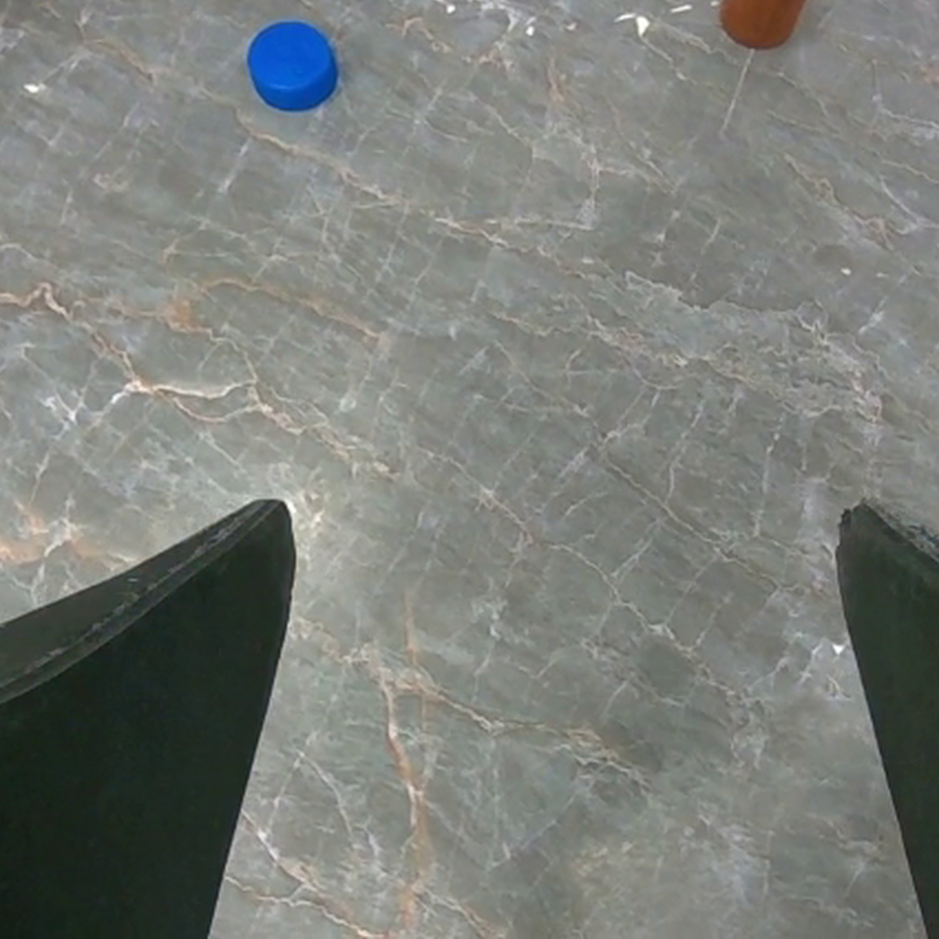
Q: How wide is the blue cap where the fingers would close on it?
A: 3.1 centimetres.
